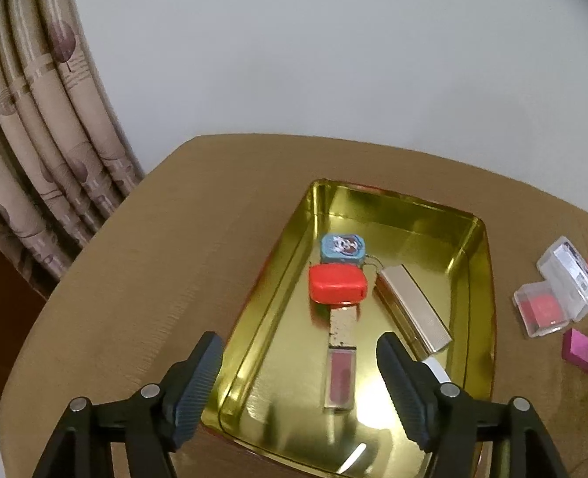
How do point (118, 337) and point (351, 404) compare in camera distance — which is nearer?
point (351, 404)

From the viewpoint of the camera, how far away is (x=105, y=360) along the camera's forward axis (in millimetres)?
202

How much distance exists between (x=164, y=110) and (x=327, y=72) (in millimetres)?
379

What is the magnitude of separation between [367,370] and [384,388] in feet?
0.063

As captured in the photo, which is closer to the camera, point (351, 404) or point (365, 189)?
point (351, 404)

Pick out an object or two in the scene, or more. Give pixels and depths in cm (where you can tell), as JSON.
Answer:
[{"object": "pink block", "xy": [581, 353]}, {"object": "open clear box", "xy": [557, 292]}, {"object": "patterned curtain", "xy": [24, 112]}, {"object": "lip gloss tube", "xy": [340, 363], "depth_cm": 17.0}, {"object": "gold tin", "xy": [482, 284], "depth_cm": 18.2}, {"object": "gold bar", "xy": [415, 312], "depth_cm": 19.0}]

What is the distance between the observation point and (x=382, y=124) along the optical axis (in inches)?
15.21

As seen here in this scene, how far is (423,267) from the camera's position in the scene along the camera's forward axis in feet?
0.774

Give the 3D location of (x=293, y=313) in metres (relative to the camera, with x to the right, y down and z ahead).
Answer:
(0.000, 0.062, 0.220)

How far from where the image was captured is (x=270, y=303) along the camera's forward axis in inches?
8.64

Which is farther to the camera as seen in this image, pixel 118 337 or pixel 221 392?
pixel 118 337

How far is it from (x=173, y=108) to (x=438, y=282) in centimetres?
58.9

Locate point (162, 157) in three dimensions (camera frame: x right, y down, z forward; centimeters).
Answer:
(-34.6, -22.4, 63.5)

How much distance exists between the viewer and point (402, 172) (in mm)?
345

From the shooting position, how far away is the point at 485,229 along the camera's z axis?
0.664 ft

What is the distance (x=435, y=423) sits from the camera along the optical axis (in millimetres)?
57

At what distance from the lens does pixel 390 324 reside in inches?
8.01

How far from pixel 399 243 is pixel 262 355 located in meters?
0.170
